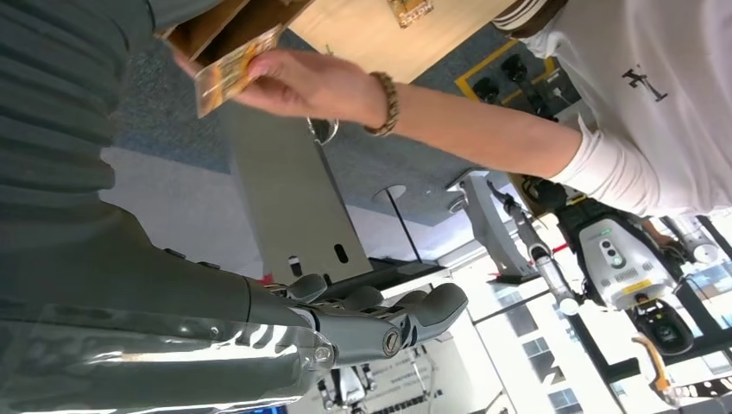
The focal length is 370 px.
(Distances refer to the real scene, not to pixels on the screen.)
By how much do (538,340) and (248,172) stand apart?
16.307ft

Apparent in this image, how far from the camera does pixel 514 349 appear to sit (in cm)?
487.0

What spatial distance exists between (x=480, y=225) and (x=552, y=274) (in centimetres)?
123.0

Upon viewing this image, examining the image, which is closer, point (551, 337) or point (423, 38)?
point (423, 38)

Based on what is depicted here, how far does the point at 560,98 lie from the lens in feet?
7.937

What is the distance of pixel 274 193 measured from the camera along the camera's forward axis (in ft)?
2.706

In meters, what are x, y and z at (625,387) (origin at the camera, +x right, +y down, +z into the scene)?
(3.002, 2.040, 4.246)

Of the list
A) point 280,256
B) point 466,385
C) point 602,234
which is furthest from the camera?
point 466,385

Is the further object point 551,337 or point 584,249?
point 551,337

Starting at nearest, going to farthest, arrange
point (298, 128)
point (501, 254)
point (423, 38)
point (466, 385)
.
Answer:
point (423, 38) < point (298, 128) < point (501, 254) < point (466, 385)

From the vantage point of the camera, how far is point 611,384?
4309mm

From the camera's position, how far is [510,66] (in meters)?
2.079

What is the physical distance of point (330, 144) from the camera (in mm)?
2002

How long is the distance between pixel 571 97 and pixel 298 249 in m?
2.354

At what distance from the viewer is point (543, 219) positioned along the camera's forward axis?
197.3cm

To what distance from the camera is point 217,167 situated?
5.967 ft

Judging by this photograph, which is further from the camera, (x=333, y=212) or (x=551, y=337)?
(x=551, y=337)

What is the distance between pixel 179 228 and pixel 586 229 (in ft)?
6.960

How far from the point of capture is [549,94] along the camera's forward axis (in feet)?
7.852

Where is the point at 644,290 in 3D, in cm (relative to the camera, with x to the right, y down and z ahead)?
(113.7, 32.2, 150.0)

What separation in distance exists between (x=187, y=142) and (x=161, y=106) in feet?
0.756

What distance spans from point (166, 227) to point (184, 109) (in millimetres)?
919

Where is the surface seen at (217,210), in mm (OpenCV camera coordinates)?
(-859, -3, 2149)
